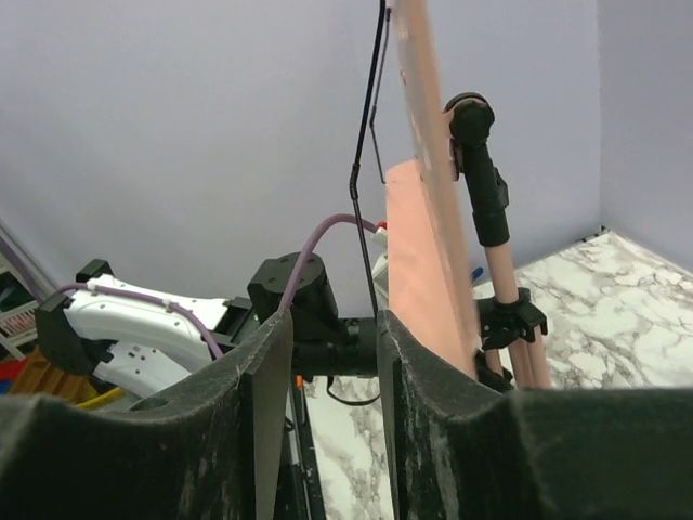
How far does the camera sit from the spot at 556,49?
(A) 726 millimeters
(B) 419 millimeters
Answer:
A
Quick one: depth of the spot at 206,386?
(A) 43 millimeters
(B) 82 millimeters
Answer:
B
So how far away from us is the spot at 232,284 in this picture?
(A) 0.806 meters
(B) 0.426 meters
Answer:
A
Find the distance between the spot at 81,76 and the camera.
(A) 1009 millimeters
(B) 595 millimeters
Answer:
B
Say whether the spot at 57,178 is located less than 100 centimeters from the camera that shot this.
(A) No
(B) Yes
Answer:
B
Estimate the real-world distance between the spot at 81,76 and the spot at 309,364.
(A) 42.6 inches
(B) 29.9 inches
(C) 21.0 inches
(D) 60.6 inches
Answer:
C
